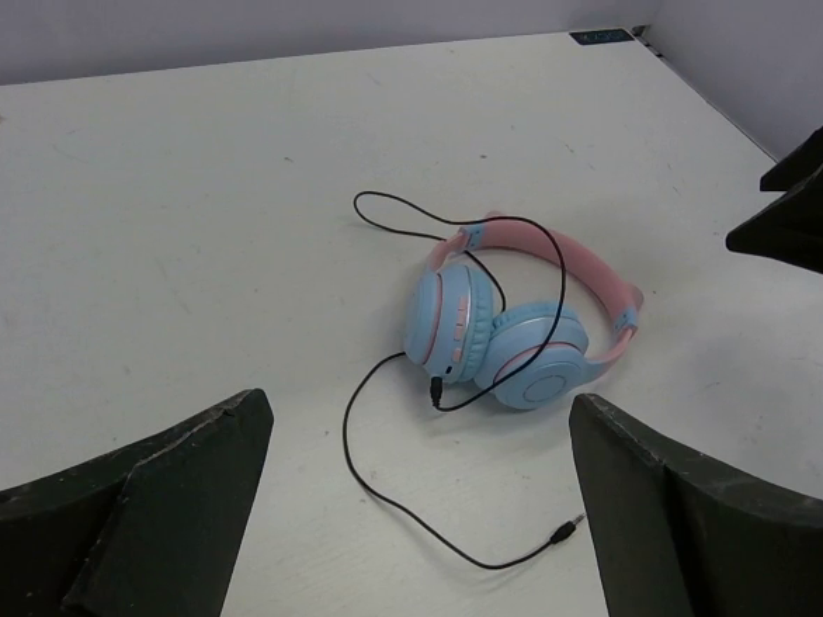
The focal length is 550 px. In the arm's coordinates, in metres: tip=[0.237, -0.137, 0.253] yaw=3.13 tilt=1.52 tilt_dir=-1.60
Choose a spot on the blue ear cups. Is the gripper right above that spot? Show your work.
Blue ear cups: at (540, 366)
Where the gripper would land: (352, 594)
Gap right in the picture: about 0.109 m
Gap up in the picture: about 0.135 m
Picture right, in the arm's axes = (cos(yaw), sin(yaw)) = (cos(3.13), sin(3.13)) = (-1.000, 0.012)
Picture up, in the arm's axes = (-sin(yaw), cos(yaw)) = (-0.012, -1.000)
Move = gap right * picture right + gap up * picture up = 0.109 * (-1.000, 0.012) + 0.135 * (-0.012, -1.000) = (-0.111, -0.134) m
Target = tip + move = (0.237, -0.137) + (-0.111, -0.134) = (0.126, -0.271) m
Distance to move = sqrt((-0.111)^2 + (-0.134)^2) = 0.174 m
Lined up (within 0.02 m)? 0.174 >= 0.02, so no
